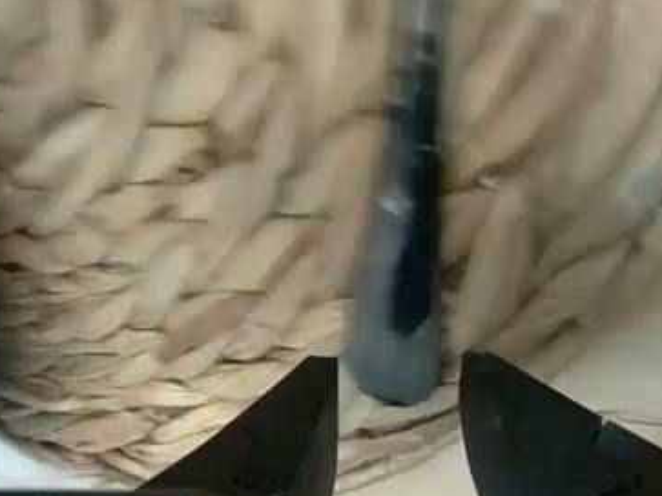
**Question:** What's the distance from my viewpoint to the point at (425, 261)?
**Answer:** 10.9 centimetres

**Question:** Checking: how far is the point at (380, 51) from my camera right now?
**Answer:** 10.0 centimetres

**Question:** The point at (347, 396) vs the point at (558, 66): how much deeper into the scene is the first?
**Answer:** 4.3 centimetres

**Question:** how far away is the point at (628, 170) from the camera in this shot
**Answer:** 8.8 centimetres

**Question:** How far would I have to move to get from the point at (347, 396) to the point at (558, 66) in a straight line?
**Answer:** 8.0 centimetres

**Question:** The point at (564, 480) to the point at (425, 261), how far?
**Answer:** 4.9 centimetres

